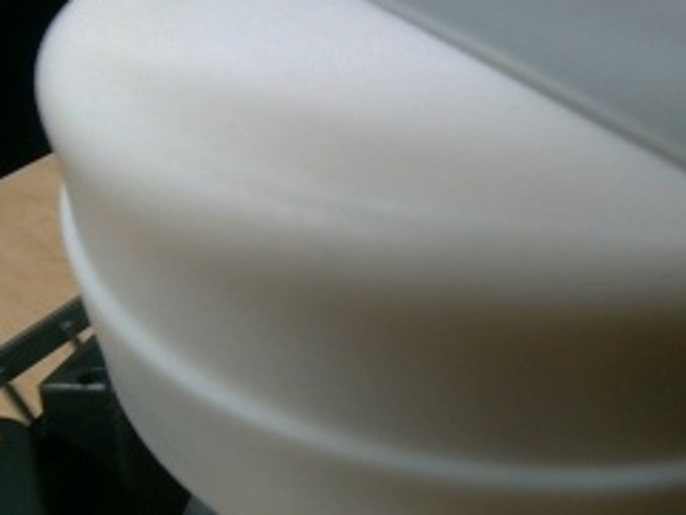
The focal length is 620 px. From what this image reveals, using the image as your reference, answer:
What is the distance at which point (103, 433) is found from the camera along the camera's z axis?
0.076 metres

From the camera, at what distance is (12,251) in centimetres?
38.9

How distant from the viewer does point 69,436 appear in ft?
0.251

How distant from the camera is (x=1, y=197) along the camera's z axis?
0.446 m
